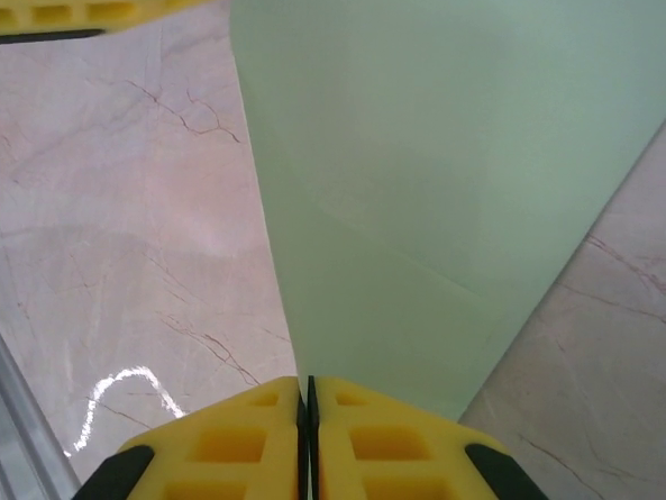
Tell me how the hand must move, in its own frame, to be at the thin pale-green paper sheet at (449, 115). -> 1.4 inches right, then 2.0 inches up, then 1.6 inches forward
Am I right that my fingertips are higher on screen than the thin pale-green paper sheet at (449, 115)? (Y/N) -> N
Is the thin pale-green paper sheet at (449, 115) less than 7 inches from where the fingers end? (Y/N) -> Y
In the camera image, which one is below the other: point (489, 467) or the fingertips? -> point (489, 467)
